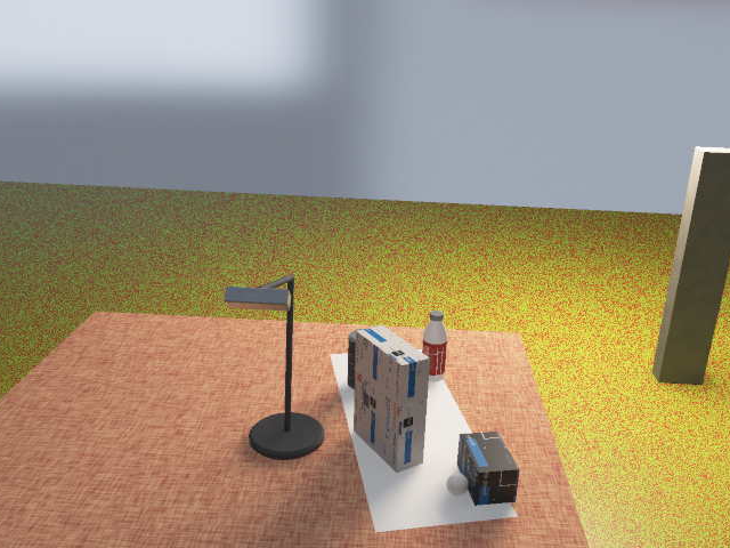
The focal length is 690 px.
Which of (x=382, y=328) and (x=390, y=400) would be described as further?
(x=382, y=328)

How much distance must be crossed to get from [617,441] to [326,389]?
1554 mm

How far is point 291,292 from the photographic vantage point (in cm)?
127.9

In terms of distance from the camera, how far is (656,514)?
2.211 meters

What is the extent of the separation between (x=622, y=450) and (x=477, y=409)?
1.362 m

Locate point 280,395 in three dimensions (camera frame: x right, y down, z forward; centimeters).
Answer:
(-18.0, 25.8, 148.1)

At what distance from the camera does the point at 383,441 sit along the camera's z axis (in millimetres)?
1260

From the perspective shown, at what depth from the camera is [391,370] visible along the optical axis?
1194 millimetres

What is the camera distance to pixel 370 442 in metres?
1.307

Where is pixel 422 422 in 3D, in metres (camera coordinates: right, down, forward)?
(0.103, 0.265, 1.232)

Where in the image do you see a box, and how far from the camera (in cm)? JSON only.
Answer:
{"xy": [390, 396], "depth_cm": 121.2}

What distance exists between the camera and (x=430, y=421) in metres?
1.396

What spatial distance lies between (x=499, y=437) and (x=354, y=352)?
0.379m

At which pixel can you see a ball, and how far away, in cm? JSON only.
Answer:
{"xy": [457, 484], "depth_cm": 116.3}

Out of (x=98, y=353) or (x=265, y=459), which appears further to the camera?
(x=98, y=353)

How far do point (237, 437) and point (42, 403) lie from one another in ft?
1.393

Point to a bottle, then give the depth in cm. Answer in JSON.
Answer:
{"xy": [436, 345], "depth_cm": 151.8}

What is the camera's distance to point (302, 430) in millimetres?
1326

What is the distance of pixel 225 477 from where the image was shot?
4.000ft

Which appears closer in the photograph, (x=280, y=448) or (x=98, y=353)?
(x=280, y=448)
